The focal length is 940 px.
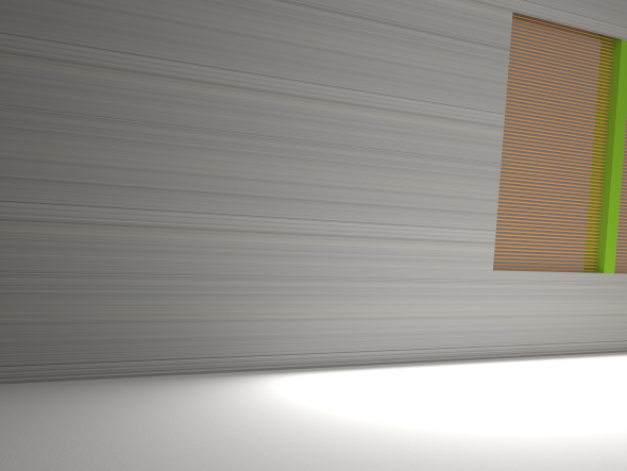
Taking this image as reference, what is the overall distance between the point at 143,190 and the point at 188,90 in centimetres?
64

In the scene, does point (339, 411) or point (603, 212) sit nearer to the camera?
point (339, 411)

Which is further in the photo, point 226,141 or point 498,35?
point 498,35

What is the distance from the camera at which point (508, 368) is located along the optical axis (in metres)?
6.67

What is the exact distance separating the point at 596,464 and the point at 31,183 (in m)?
3.18

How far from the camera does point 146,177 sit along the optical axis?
5.40 meters

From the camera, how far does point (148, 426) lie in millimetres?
4377

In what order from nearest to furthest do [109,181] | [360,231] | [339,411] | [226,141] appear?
[339,411] → [109,181] → [226,141] → [360,231]

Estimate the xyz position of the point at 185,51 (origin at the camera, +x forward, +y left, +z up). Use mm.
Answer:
(5471, 744, 1072)

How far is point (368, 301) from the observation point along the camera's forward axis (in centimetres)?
634

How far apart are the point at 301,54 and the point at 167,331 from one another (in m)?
1.90

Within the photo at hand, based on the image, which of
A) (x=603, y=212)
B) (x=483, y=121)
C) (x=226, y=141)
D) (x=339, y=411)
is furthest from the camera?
(x=603, y=212)

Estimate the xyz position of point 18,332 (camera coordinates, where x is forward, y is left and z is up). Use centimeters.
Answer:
(507, 156, -51)

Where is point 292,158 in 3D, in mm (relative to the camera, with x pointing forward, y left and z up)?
(5932, 129, 485)

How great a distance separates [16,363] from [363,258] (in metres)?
2.33

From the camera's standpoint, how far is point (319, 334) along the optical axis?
6.15 metres

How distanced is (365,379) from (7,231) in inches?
91.1

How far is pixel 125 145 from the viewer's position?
17.4 ft

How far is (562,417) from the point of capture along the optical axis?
5.18 meters

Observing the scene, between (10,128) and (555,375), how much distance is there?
3918 mm

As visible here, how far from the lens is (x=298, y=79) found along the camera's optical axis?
5.91 m

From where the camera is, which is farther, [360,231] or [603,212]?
[603,212]

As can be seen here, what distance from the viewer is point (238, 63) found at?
18.6 feet
